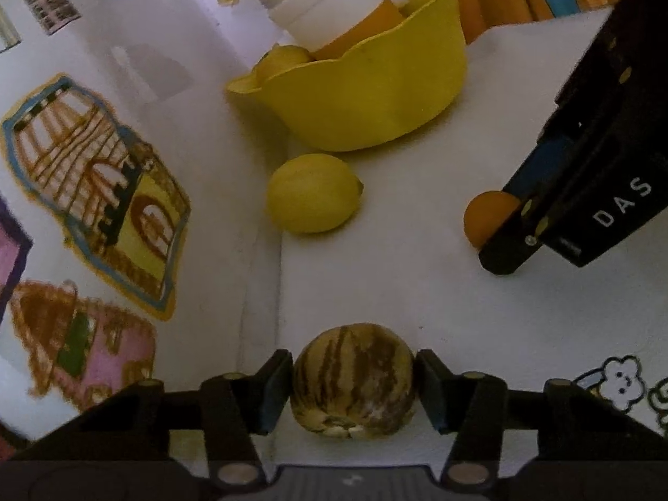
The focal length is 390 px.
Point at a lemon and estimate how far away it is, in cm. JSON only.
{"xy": [312, 193], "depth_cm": 24.3}
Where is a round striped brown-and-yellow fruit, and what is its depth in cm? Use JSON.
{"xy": [352, 384], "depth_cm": 13.0}
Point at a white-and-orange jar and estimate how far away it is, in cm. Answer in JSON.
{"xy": [334, 14], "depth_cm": 24.0}
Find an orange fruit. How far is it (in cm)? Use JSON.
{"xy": [484, 214], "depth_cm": 17.6}
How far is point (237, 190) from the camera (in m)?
0.252
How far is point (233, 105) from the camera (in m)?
0.302
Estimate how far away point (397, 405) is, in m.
0.131
